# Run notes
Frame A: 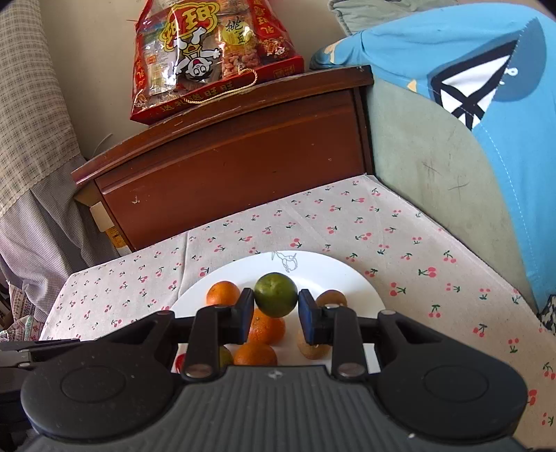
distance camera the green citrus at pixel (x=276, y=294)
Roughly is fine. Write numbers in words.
Five inches
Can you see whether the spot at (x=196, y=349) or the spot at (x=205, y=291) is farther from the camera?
The spot at (x=205, y=291)
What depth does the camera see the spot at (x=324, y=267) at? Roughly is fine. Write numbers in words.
Nine inches
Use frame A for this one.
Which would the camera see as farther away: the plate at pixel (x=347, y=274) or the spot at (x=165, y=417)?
The plate at pixel (x=347, y=274)
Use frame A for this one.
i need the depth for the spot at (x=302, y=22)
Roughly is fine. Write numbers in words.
Twenty-one inches
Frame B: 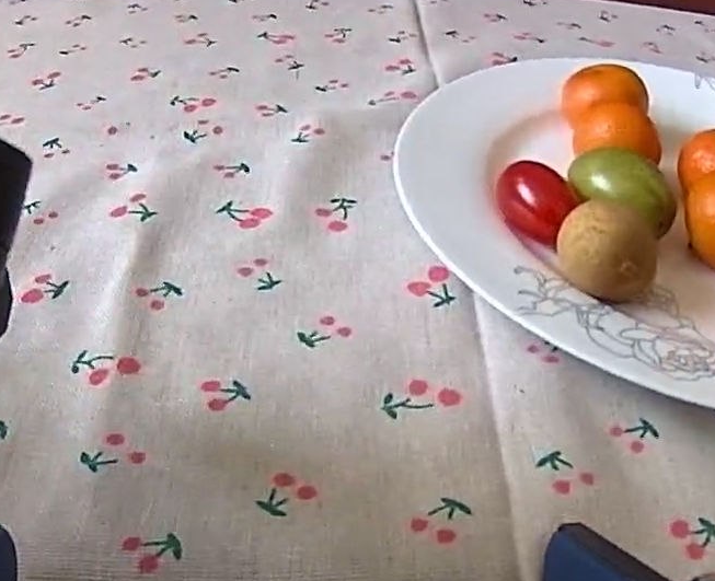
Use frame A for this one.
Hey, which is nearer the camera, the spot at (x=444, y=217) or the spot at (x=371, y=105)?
The spot at (x=444, y=217)
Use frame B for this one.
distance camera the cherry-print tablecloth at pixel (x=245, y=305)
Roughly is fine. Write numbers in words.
Nine inches
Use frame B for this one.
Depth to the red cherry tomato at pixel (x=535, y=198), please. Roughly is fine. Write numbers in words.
Nine inches
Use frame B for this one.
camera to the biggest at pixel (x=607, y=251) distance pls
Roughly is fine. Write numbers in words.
Eight inches
